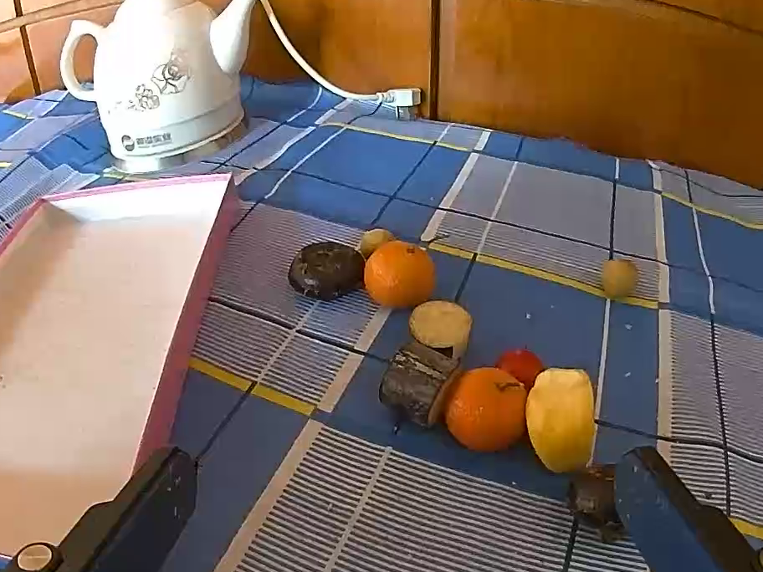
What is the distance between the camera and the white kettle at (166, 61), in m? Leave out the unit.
0.392

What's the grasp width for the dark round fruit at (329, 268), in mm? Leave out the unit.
44

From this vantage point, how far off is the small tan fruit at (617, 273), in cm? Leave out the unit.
31.8

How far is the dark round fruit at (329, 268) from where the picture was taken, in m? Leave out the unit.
0.301

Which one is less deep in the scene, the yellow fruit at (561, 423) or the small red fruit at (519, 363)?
yellow fruit

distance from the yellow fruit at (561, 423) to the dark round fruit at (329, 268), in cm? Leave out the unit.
16.1

